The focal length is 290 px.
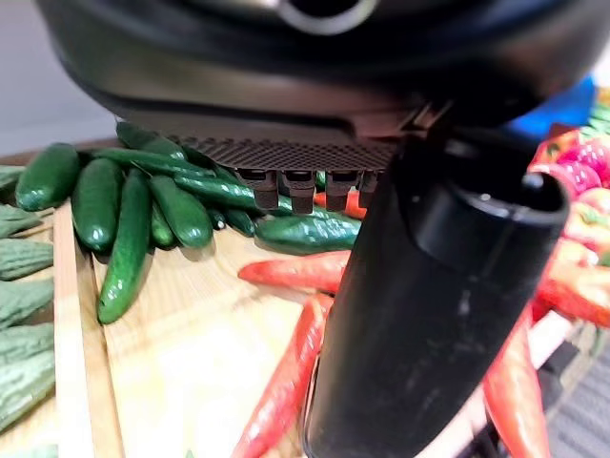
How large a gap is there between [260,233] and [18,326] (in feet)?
0.72

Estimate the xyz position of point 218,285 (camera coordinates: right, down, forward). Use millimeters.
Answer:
(-106, 47, 303)

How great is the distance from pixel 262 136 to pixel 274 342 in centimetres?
21.6

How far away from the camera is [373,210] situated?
0.208ft

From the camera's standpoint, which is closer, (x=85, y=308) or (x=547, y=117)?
(x=547, y=117)

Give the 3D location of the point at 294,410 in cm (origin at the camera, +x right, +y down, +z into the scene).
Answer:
(-1.6, 10.7, 18.4)

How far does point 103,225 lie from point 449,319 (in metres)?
0.34

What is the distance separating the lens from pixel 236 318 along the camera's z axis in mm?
271

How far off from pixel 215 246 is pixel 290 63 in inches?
12.96

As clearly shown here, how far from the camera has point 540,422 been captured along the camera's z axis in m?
0.15

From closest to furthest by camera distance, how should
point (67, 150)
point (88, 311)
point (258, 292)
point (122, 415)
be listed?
point (122, 415)
point (88, 311)
point (258, 292)
point (67, 150)

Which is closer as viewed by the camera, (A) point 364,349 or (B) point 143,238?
(A) point 364,349

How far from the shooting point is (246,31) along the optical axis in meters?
0.04

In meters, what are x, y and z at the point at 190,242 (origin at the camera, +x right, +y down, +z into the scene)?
(-0.133, 0.002, 0.299)

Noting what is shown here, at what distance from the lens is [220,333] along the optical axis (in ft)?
0.84

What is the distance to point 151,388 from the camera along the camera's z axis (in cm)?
21.7

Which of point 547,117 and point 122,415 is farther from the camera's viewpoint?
point 122,415

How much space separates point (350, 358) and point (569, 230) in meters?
0.33

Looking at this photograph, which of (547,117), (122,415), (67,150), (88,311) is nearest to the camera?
(547,117)

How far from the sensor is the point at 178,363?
0.23 metres

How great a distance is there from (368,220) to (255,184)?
0.276 feet

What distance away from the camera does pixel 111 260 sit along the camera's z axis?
0.28 m

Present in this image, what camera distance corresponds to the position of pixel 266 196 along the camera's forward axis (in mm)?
151
